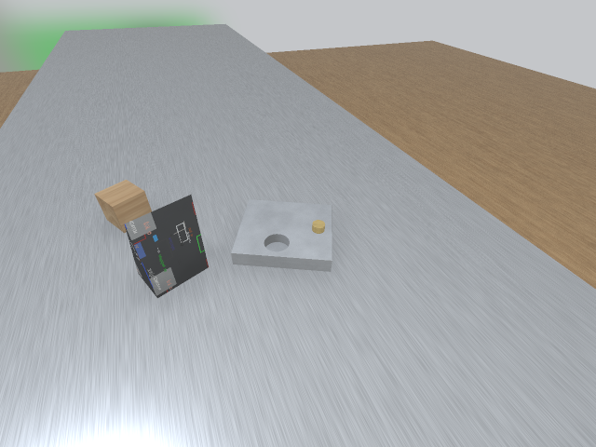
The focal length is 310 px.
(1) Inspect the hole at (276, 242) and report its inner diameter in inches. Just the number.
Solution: 1
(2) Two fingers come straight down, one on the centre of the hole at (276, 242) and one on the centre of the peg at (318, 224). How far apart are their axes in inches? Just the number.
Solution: 2
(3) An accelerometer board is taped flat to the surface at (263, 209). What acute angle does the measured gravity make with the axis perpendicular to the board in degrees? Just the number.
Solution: 0
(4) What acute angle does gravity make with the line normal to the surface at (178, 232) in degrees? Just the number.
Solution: 90
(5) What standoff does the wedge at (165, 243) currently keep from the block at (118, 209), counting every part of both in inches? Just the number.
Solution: 3
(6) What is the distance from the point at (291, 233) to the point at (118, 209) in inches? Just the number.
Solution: 8
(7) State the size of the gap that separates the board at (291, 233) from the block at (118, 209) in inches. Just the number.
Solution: 5
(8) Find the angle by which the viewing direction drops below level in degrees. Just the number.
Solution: 41
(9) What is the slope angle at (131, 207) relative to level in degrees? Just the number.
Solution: 90
